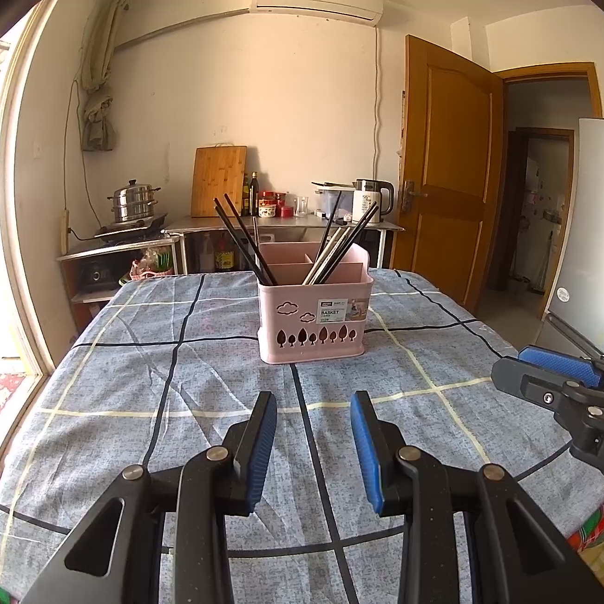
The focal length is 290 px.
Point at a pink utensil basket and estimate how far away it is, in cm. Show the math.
Location: (305, 321)
Edge pixels: (259, 302), (368, 303)
Size in the image = √((368 − 259)² + (303 − 302)²) = 109 px
Physical size ≈ 14.0 cm
Depth = focal length × physical size ÷ size in the image = 290 × 14.0 ÷ 109 = 37.2 cm
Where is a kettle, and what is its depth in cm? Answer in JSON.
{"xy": [366, 193], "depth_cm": 128.1}
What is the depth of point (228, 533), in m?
0.170
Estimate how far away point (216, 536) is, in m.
0.050
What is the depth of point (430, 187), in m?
1.402
